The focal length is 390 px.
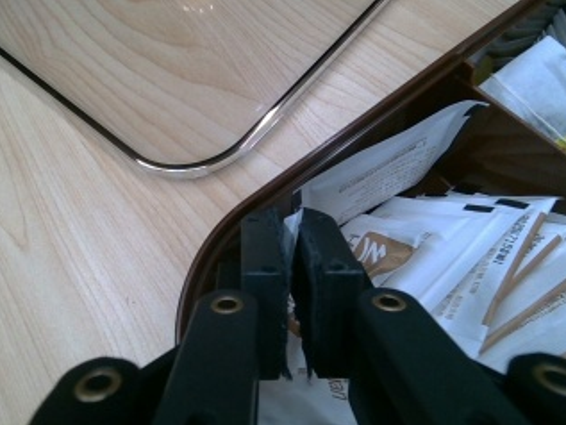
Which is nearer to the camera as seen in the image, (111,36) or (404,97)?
(404,97)

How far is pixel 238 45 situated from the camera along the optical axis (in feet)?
0.70

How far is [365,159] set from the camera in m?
0.12

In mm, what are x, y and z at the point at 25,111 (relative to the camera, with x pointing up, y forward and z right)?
(55, 201, -141)

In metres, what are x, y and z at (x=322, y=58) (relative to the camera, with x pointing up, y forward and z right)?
(0.082, 0.207, 0.020)

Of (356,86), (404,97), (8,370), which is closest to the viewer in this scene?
(404,97)

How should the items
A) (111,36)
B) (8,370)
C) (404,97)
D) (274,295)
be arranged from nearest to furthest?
(274,295) → (404,97) → (8,370) → (111,36)

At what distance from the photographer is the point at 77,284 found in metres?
0.16

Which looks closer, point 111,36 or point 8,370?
point 8,370

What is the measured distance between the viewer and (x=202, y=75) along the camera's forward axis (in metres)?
0.21

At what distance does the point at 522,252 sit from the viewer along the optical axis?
0.387ft

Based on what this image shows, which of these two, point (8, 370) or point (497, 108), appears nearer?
point (497, 108)

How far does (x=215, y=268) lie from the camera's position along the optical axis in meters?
0.09

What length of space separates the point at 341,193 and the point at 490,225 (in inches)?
1.79

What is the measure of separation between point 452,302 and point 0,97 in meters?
0.24

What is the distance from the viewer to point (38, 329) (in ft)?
0.51

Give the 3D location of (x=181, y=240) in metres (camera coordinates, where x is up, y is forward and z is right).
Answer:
(-0.012, 0.170, -0.045)

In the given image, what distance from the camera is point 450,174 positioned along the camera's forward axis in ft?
0.54

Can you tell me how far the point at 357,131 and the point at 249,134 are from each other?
86mm

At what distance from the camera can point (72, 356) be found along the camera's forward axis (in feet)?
0.50

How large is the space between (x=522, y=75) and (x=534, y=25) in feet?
0.05

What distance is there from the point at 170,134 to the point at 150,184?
29 millimetres

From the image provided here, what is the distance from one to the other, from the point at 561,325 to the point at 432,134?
0.219 feet
